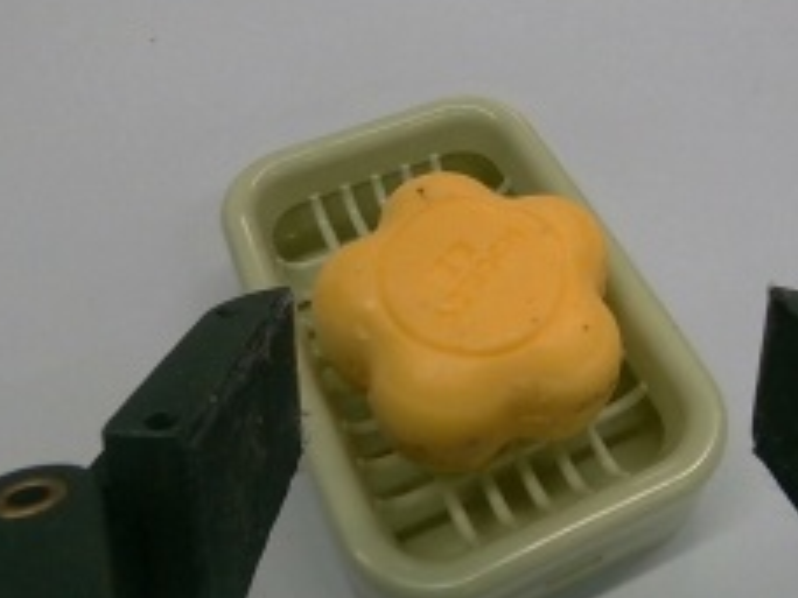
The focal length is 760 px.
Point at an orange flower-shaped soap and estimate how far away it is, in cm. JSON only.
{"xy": [470, 312], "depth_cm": 14.6}
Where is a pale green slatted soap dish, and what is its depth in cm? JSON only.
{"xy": [670, 456], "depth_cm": 15.2}
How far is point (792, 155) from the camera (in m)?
0.24
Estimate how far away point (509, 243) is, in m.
0.15
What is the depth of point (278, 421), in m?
0.09
